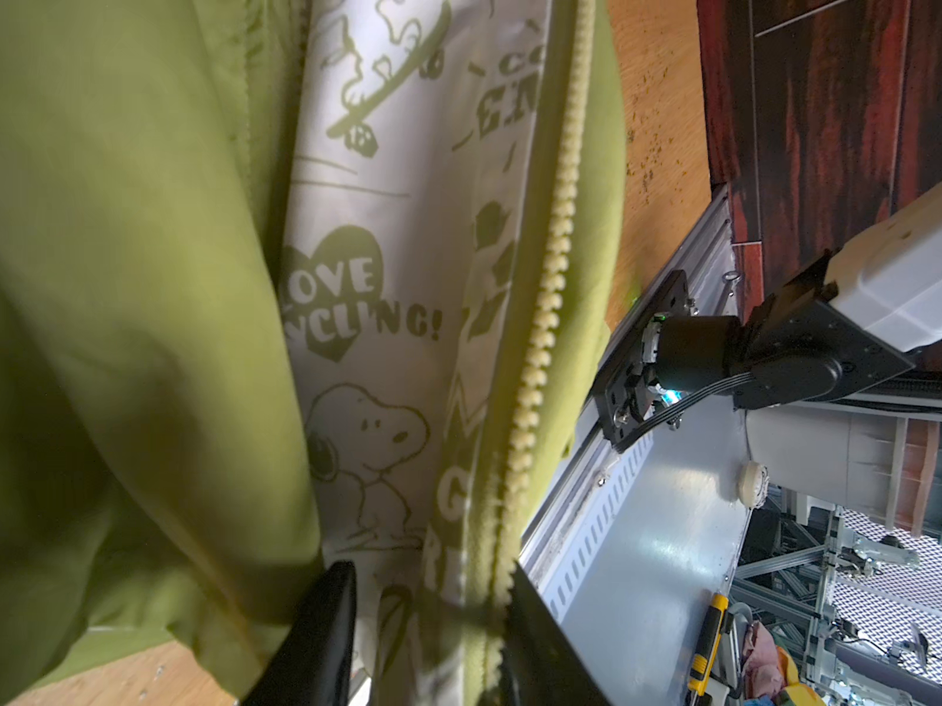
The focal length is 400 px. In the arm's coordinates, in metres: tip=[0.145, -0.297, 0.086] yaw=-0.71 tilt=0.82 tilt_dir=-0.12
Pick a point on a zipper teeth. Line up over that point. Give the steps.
Zipper teeth: at (500, 586)
Where the gripper would land: (419, 588)
Gap right in the picture ~ 0.001 m
Gap up in the picture ~ 0.010 m
Picture right, in the arm's axes = (cos(yaw), sin(yaw)) = (cos(-0.71), sin(-0.71)) = (0.758, -0.652)
Picture up, in the arm's axes = (-sin(yaw), cos(yaw)) = (0.652, 0.758)
Move = gap right * picture right + gap up * picture up = 0.001 * (0.758, -0.652) + 0.010 * (0.652, 0.758) = (0.007, 0.007) m
Target = tip + move = (0.145, -0.297) + (0.007, 0.007) = (0.152, -0.290) m
Length of the move = sqrt(0.007**2 + 0.007**2) = 0.010 m
Lined up before moving (within 0.02 m)? 0.010 < 0.02, so yes
